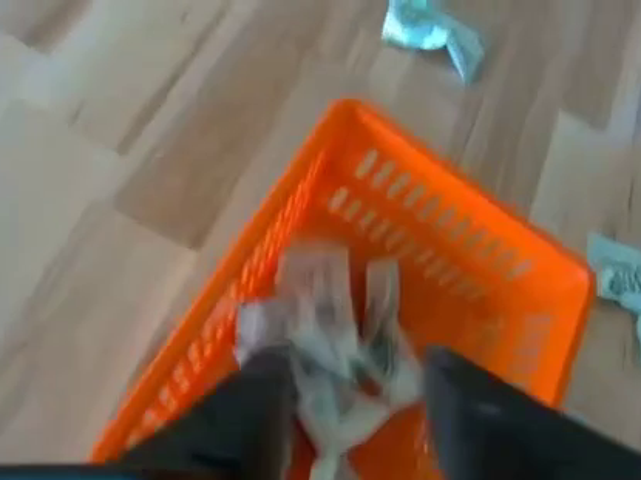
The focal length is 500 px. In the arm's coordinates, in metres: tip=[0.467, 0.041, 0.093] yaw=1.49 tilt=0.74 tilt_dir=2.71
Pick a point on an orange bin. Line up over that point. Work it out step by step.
Orange bin: at (368, 193)
Going straight down, the gripper lands at: (275, 405)
Gap right in the image ≈ 0.027 m
Gap up in the image ≈ 0.078 m
Image right, in the arm's axes = (cos(yaw), sin(yaw)) = (cos(1.49), sin(1.49)) = (0.081, 0.997)
Image up, in the arm's axes = (-sin(yaw), cos(yaw)) = (-0.997, 0.081)
Move = gap right × image right + gap up × image up = 0.027 × (0.081, 0.997) + 0.078 × (-0.997, 0.081) = (-0.076, 0.033) m
Goal = tip + move = (0.467, 0.041) + (-0.076, 0.033) = (0.391, 0.074) m
Length of the move = √((-0.076)² + 0.033²) = 0.083 m
Lined up to begin with (within 0.02 m)? 0.083 ≥ 0.02, so no
